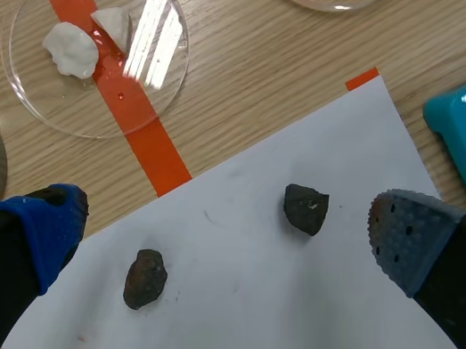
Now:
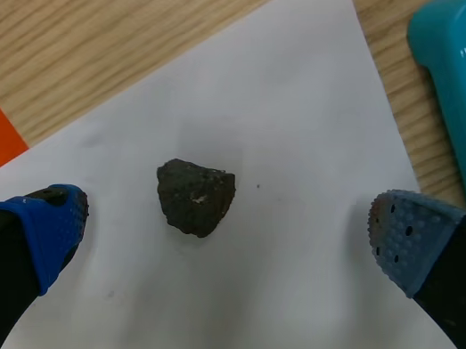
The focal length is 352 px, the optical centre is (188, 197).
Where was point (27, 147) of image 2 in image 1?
[191, 177]
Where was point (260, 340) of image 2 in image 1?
[346, 333]
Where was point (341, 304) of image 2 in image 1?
[404, 300]
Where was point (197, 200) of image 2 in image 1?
[312, 207]
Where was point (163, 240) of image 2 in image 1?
[276, 246]
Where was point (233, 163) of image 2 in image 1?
[324, 191]
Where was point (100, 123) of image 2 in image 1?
[240, 163]
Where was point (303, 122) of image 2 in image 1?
[367, 165]
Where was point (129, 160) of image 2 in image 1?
[257, 188]
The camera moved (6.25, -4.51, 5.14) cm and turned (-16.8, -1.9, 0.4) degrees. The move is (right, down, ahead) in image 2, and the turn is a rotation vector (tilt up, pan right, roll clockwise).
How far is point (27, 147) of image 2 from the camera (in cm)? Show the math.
Same point in image 1: (191, 177)
Lens distortion: small
Without the rotation = (191, 177) rotated by (16.8, 1.9, -0.4) degrees = (203, 68)
Disparity in x = 203 - 27 = 176 px
Pixels from centre = 203 - 188 = 15 px
Depth = (focal length * move right - pixels from centre * move ahead) / disparity = (352 * 6.25 - 15 * 5.14) / 176 = (2200 - 77.1) / 176 = 2122.9 / 176 = 12.1 cm
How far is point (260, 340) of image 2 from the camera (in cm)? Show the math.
Same point in image 1: (346, 333)
Lens distortion: small
Without the rotation = (346, 333) rotated by (16.8, 1.9, -0.4) degrees = (350, 224)
Disparity in y = 224 - 340 = -116 px
Pixels from centre = 224 - 197 = 27 px
Depth = (focal length * move down - pixels from centre * move ahead) / disparity = (352 * (-4.51) - 27 * 5.14) / (-116) = (-1587.52 - 138.78) / (-116) = -1726.3 / (-116) = 14.9 cm
